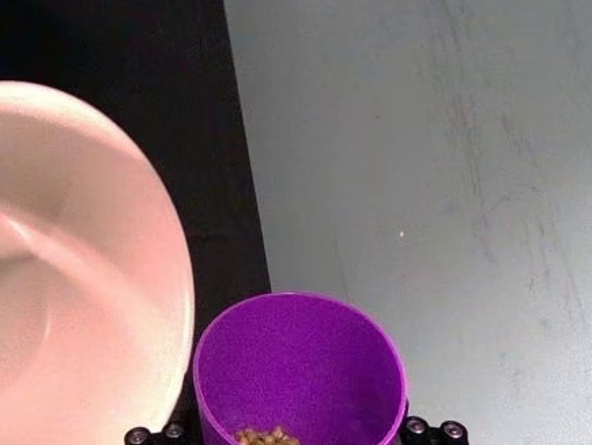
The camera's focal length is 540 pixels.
What's the depth to the spot at x=31, y=226? Tell me briefly.
Answer: 22.6 centimetres or so.
The spot at x=560, y=128 is how far from the camera? Tell me briefly.
Answer: Roughly 63.0 centimetres.
Work out how far the spot at x=485, y=275 is from the spot at x=22, y=169. Tell me briefly.
Answer: About 57.1 centimetres.
So how far away from us is the spot at x=215, y=177 in this picture? Tell me briefly.
Answer: It's roughly 40.6 centimetres from the lens.
From where this photo was taken, how far away is the spot at x=357, y=368? Tell me briefly.
Answer: It's about 15.9 centimetres away.
If I drew a straight line from the spot at x=545, y=72 to the spot at x=31, y=226, how long would it be? Tell me briefly.
Answer: 60.5 centimetres or so.
Straight-line distance, the spot at x=215, y=177 to the spot at x=357, y=368? Tell me briefly.
Answer: Roughly 27.0 centimetres in a straight line.
Camera-to-spot at x=22, y=169 range? Tell me briefly.
Answer: 20.2 centimetres.
